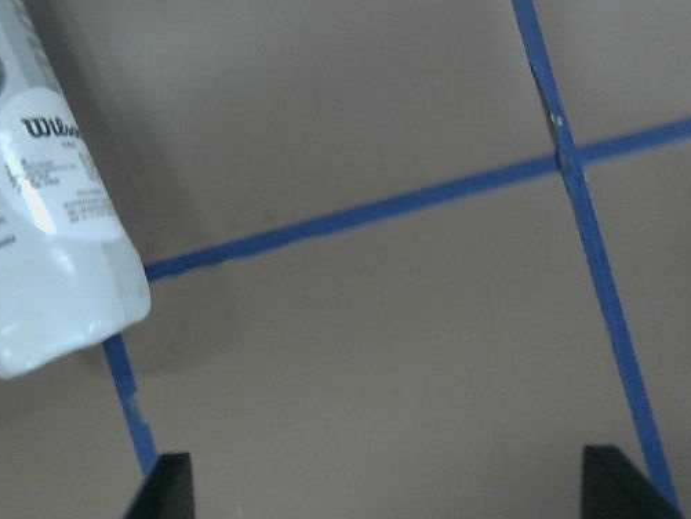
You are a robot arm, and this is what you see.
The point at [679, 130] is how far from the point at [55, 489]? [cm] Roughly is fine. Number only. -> 35
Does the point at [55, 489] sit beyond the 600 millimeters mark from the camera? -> no
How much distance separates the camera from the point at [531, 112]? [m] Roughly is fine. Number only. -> 0.31
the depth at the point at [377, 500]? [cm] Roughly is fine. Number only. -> 32
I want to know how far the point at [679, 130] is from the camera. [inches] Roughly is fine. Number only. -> 12
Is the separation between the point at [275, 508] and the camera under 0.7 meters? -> yes
